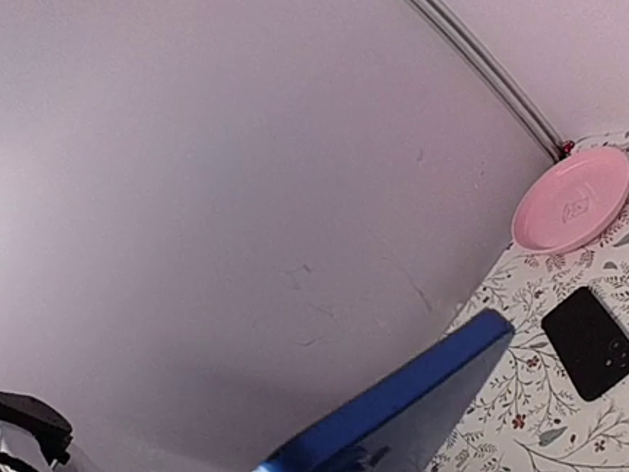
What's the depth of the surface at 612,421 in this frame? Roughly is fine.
Roughly 37cm.
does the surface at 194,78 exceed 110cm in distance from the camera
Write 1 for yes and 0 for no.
0
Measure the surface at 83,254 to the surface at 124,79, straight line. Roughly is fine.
roughly 25cm
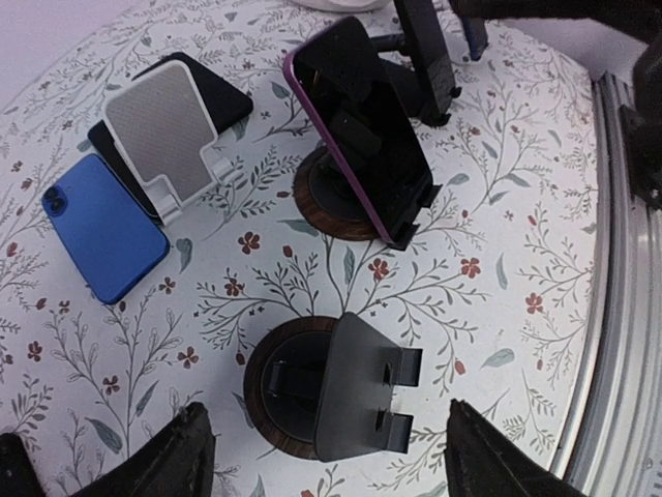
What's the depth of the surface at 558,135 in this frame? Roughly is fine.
Roughly 34cm.
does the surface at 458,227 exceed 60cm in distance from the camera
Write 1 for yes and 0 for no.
0
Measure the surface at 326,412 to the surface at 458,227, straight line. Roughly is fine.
roughly 20cm
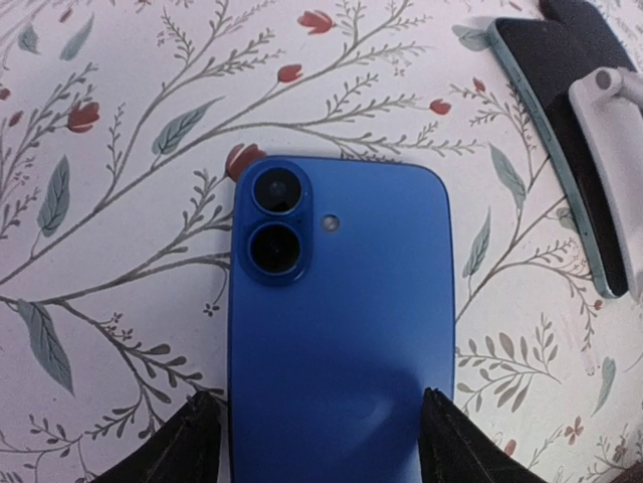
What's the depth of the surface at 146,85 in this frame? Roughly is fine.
Roughly 12cm.
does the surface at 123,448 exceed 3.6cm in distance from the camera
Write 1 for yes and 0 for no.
1
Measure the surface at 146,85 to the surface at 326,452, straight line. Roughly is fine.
roughly 15cm
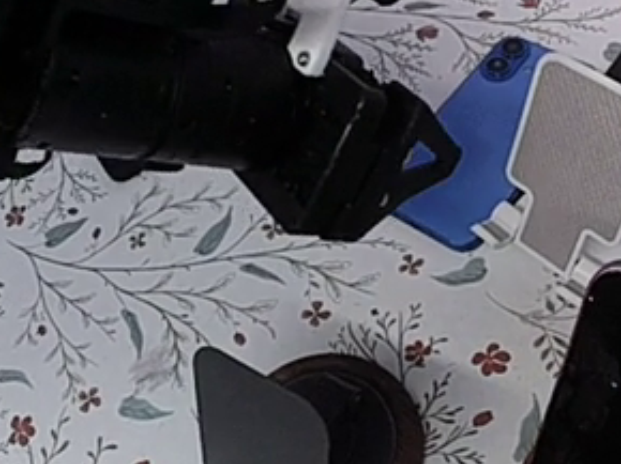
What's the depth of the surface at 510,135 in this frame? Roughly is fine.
Roughly 39cm.
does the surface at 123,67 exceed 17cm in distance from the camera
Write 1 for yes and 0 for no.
1
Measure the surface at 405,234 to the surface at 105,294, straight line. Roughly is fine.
roughly 18cm
